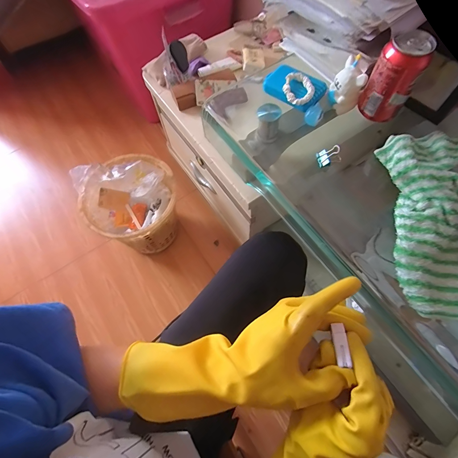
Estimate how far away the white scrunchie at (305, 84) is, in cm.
45.9
